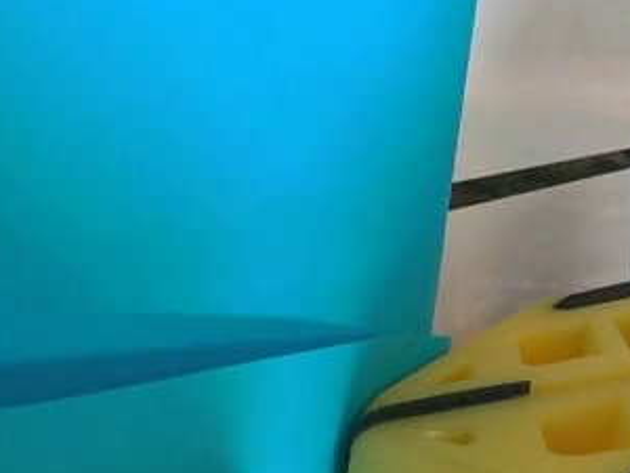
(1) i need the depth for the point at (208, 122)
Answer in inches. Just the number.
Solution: 3.4
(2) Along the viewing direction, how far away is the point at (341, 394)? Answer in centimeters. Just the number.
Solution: 10.7
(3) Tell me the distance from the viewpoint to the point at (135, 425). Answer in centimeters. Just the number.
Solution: 8.1
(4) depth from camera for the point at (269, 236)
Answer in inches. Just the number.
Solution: 3.7
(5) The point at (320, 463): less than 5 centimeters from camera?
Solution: nope
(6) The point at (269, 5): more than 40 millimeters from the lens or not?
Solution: yep
